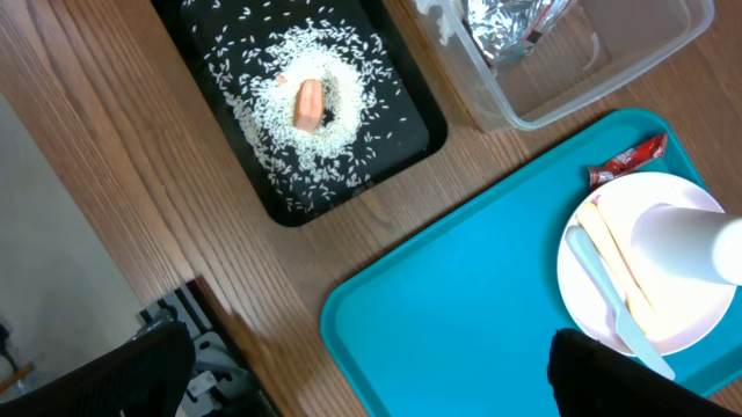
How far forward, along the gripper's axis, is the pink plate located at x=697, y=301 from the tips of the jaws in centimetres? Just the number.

23.4

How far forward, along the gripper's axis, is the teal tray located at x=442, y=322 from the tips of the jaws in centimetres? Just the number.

22.8

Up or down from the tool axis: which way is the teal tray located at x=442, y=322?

down

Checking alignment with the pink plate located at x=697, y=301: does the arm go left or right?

right

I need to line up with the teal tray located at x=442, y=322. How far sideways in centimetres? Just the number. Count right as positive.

7.2

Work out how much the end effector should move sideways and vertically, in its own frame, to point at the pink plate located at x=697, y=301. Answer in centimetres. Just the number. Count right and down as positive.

33.5, 18.2

